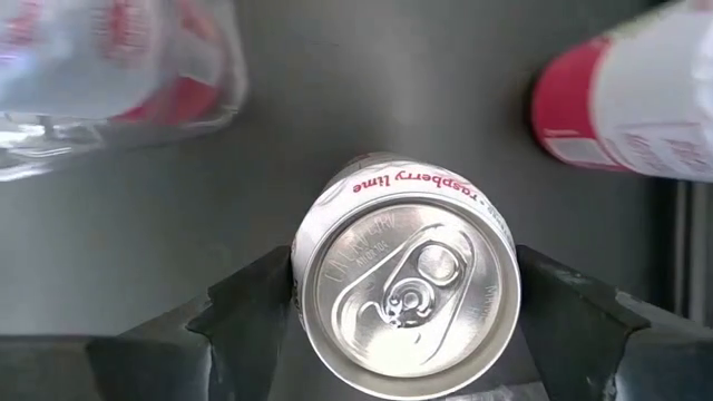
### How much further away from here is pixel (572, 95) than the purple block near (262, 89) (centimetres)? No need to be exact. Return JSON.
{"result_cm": null}

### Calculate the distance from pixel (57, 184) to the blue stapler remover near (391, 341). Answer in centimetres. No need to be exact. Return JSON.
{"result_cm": null}

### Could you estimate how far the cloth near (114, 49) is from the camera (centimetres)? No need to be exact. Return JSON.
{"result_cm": null}

